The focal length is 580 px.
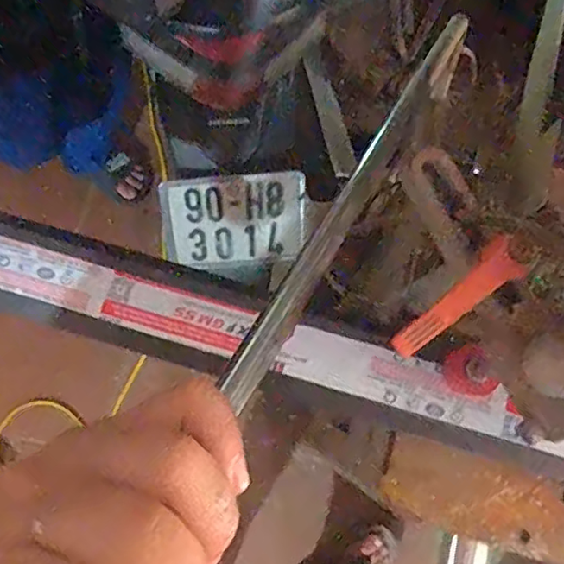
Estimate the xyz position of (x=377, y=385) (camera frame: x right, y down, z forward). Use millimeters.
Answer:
(80, 87, 496)

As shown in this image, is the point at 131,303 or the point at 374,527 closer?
the point at 131,303

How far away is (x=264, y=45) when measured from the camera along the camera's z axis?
0.656m

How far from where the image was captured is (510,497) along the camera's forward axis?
53.5 centimetres

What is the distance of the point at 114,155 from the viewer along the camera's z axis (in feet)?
4.206

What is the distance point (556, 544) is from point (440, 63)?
0.455 m

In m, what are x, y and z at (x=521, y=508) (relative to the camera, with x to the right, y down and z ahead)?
(0.213, 0.202, 0.535)

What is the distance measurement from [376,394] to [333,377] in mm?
38

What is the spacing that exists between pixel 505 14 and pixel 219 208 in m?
0.427

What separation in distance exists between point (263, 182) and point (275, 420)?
37.8 cm

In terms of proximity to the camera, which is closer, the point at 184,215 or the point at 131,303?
the point at 131,303

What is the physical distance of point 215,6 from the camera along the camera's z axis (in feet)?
1.905

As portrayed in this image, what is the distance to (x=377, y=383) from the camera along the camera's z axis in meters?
0.496

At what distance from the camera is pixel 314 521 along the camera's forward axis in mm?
1320

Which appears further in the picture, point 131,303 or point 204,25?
point 204,25

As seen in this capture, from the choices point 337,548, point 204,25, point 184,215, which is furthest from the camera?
point 337,548

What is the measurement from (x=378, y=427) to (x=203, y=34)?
42.7 cm

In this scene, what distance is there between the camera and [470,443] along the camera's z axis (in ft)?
1.762

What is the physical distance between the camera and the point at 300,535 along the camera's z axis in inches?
51.52

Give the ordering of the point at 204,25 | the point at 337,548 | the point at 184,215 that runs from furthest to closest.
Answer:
1. the point at 337,548
2. the point at 184,215
3. the point at 204,25

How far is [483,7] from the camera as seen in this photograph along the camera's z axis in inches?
26.97

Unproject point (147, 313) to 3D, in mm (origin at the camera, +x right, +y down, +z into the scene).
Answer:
(-116, 28, 502)

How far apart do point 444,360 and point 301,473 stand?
3.084 ft
